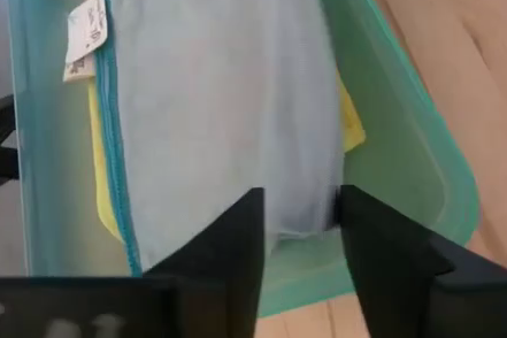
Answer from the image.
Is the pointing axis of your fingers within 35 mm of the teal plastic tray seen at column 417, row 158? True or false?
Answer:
false
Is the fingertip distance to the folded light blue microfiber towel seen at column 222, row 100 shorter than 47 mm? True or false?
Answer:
false
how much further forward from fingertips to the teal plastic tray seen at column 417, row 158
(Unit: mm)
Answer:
50
